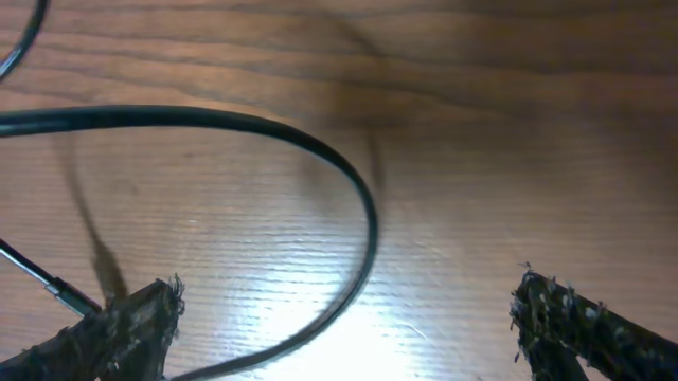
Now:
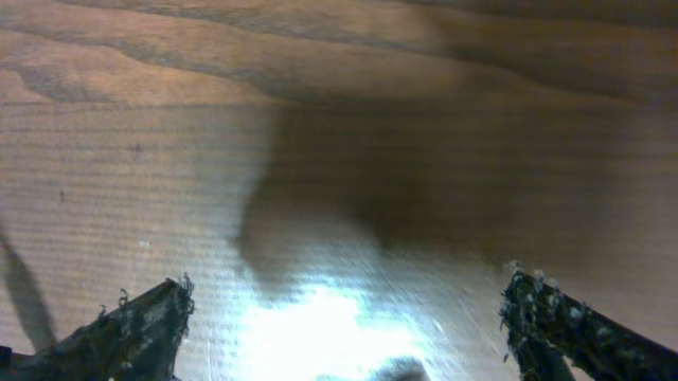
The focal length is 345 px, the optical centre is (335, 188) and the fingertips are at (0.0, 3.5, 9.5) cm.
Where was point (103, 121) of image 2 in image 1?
[165, 137]
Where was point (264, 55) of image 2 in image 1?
[274, 90]
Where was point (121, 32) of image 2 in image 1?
[179, 77]
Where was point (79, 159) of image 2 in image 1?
[148, 163]
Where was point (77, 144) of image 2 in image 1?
[147, 153]
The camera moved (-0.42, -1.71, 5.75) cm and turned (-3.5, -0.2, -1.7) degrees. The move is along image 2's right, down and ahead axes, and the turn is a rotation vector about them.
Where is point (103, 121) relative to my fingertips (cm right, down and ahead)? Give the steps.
Match in image 1: (165, 137)
Lens distortion: small
With the camera's turn undone = (165, 137) rotated by (3.5, 0.2, 1.7) degrees = (166, 110)
Disparity in x = 166 − 103 = 63 px
Pixels from centre = 166 − 335 = -169 px
Depth = (focal length × move right − pixels from centre × move ahead) / disparity = (345 × (-0.42) − (-169) × 5.75) / 63 = (-144.9 − (-971.75)) / 63 = 826.85 / 63 = 13.1 cm
Right of the camera = (x − centre x) × depth / focal length = (103 − 335) × 13.1 / 345 = -8.8 cm
Down from the camera = (y − centre y) × depth / focal length = (121 − 188) × 13.1 / 345 = -2.5 cm
Offset = (right, down, depth) − fingertips = (-8.8, -2.5, 13.1) − (0.0, 3.5, 9.5) = (-8.8, -6.0, 3.6) cm
Between the fingers? no
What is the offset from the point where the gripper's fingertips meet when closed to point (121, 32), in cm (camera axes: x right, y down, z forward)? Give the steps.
Match in image 1: (179, 77)
Lens distortion: small
With the camera's turn undone = (179, 77) rotated by (3.5, 0.2, 1.7) degrees = (181, 49)
Disparity in x = 181 − 121 = 60 px
Pixels from centre = 181 − 335 = -154 px
Depth = (focal length × move right − pixels from centre × move ahead) / disparity = (345 × (-0.42) − (-154) × 5.75) / 60 = (-144.9 − (-885.5)) / 60 = 740.6 / 60 = 12.3 cm
Right of the camera ≈ -7.7 cm
Down from the camera ≈ -5.7 cm
Offset = (right, down, depth) − fingertips = (-7.7, -5.7, 12.3) − (0.0, 3.5, 9.5) = (-7.7, -9.2, 2.8) cm
Between the fingers? no
